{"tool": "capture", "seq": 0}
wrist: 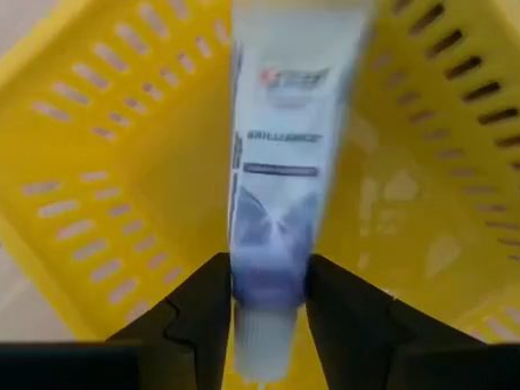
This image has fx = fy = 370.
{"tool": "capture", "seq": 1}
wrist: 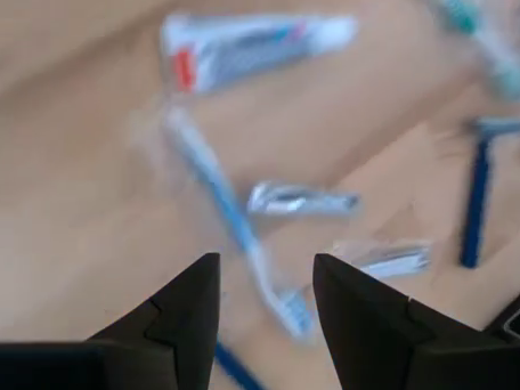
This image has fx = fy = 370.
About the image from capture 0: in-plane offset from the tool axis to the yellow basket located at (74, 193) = Left by 57 millimeters; up by 23 millimeters
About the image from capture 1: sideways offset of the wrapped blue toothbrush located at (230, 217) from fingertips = Left by 13 millimeters
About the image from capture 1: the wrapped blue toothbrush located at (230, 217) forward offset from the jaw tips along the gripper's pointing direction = 103 millimeters
